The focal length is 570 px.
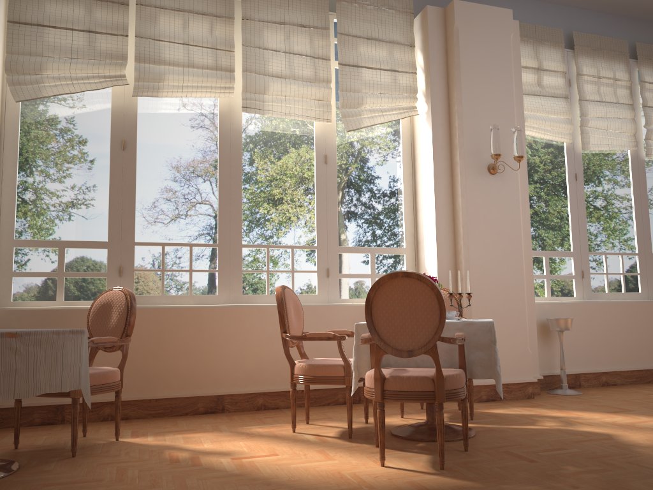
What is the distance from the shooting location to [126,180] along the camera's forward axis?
441cm

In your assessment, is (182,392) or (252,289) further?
(252,289)

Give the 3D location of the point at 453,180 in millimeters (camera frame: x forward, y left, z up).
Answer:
(4902, -1097, 621)

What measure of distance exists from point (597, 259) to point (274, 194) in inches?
134

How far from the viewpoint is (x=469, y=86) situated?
4896mm

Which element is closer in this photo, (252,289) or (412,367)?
(412,367)

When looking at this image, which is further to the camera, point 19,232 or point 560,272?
point 560,272

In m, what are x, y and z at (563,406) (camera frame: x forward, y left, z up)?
(4.34, -1.82, -1.18)

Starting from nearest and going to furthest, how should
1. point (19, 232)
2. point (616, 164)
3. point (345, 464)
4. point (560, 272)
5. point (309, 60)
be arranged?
1. point (345, 464)
2. point (19, 232)
3. point (309, 60)
4. point (560, 272)
5. point (616, 164)

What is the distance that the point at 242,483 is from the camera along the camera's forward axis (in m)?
2.48

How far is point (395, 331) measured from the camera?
8.86 ft

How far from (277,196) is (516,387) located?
256 centimetres

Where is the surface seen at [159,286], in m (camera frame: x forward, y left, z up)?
(4.41, 1.30, -0.27)

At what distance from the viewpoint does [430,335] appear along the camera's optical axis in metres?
2.65

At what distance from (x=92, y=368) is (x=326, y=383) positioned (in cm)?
141

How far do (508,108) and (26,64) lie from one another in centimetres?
388

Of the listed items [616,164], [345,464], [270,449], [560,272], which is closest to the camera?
[345,464]

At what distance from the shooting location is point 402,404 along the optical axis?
3.97 metres

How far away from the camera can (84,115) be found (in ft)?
14.4

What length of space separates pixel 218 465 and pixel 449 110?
11.7 ft

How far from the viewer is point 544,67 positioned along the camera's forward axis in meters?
5.76

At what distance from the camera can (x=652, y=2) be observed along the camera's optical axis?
239 inches

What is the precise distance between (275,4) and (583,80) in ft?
10.9
